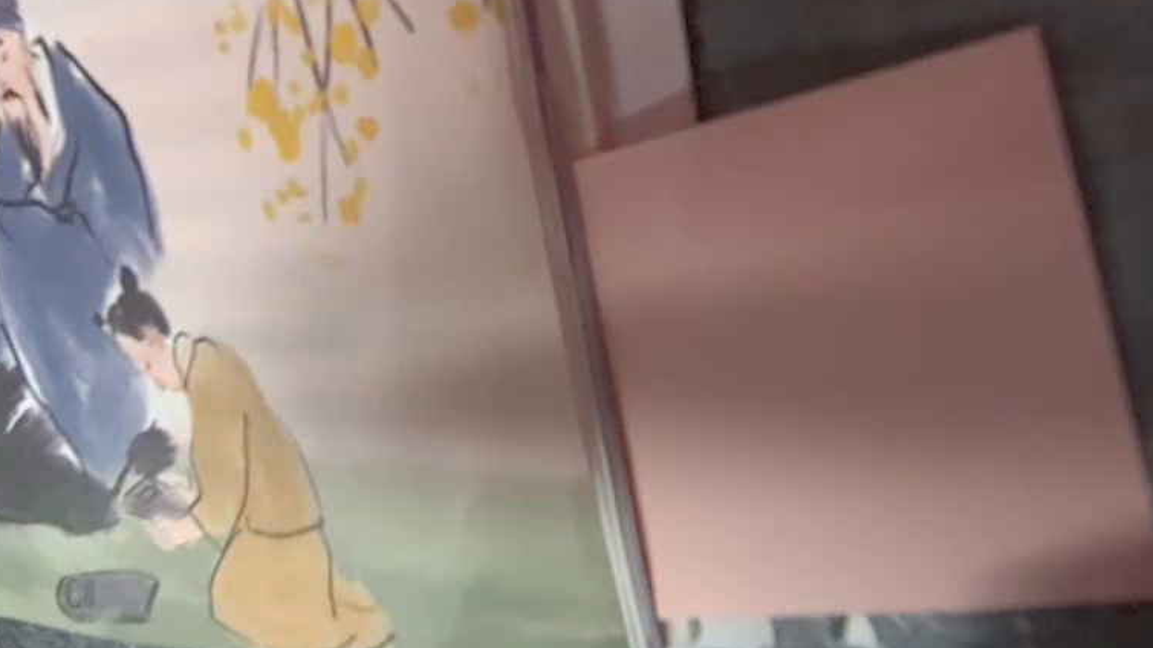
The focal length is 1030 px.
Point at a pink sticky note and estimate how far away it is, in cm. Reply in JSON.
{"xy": [863, 340], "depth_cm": 10.4}
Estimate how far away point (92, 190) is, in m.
0.143
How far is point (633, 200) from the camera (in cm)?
11.3
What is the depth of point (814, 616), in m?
0.116
